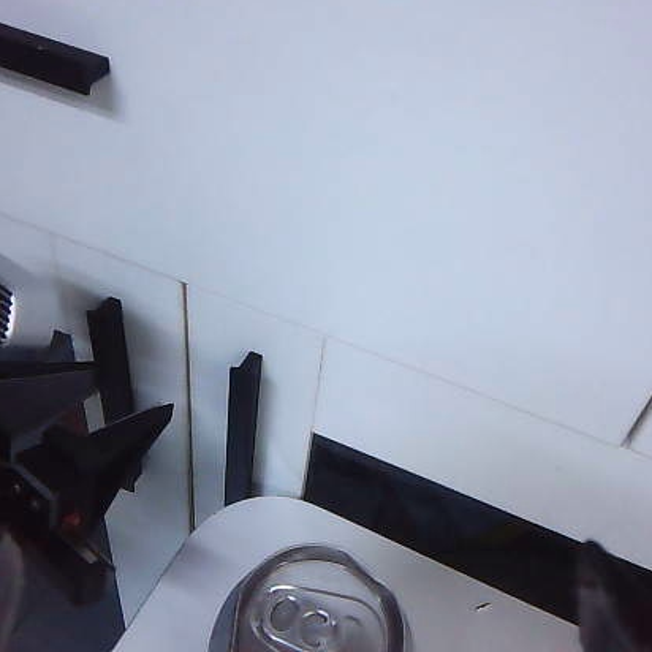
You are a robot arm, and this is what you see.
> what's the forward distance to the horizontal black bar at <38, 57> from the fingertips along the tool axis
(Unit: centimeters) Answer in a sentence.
Looking down the gripper's axis, the fingertips are behind the horizontal black bar at <38, 57> by 19.2cm.
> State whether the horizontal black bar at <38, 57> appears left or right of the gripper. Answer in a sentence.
In this image, the horizontal black bar at <38, 57> sits on the gripper's left.
